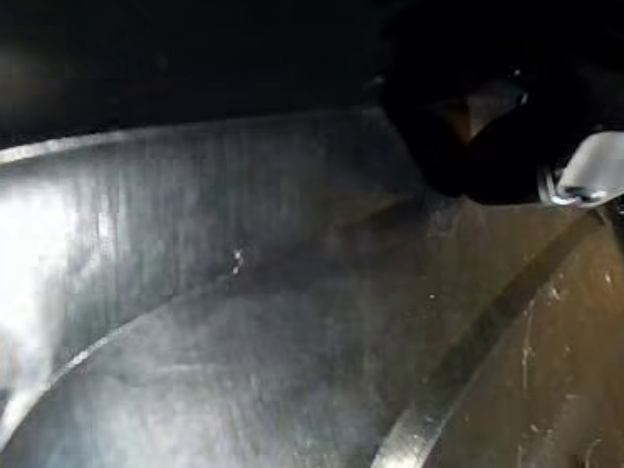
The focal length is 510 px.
Measure the straight-line distance from the point at (364, 396) to the point at (566, 344). Measure in cm. A rough figure will do.
6 cm
What's the range from the camera to the point at (364, 396)? Measure in cm. A rough figure will do.
8 cm
Quick one: depth of the point at (99, 145)? Measure in cm. A rough figure will do.
6 cm
Estimate the distance from the camera to the point at (566, 344). Measure in cm. A rough figure will do.
12 cm
Tell me how far into the scene the point at (188, 123) sits, measured from the camera. Measure in cm. A rough figure will do.
7 cm
